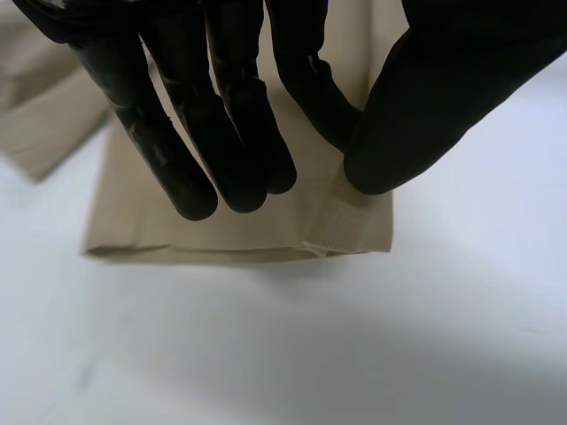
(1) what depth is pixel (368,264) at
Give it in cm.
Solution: approx. 23.2 centimetres
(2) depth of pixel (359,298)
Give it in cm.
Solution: approx. 22.6 centimetres
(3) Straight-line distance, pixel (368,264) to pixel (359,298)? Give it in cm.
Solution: approx. 2.4 centimetres
